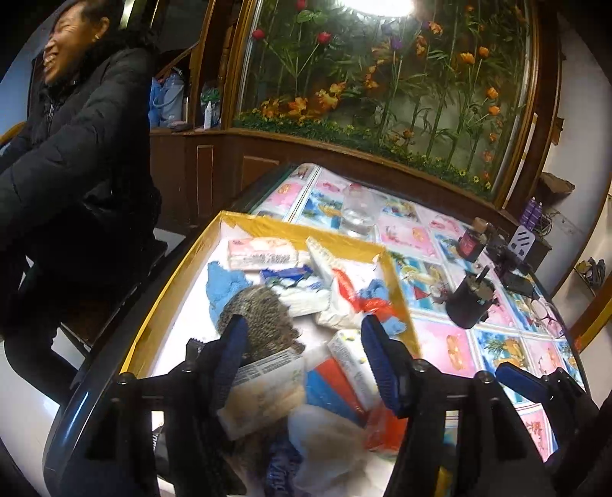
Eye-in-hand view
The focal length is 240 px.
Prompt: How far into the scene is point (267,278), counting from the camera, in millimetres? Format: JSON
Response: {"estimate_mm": 227}

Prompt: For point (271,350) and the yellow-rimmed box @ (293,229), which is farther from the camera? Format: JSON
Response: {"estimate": "yellow-rimmed box @ (293,229)"}

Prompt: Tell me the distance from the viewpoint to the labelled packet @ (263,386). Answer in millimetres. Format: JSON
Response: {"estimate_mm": 124}

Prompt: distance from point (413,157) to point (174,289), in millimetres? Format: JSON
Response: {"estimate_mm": 1390}

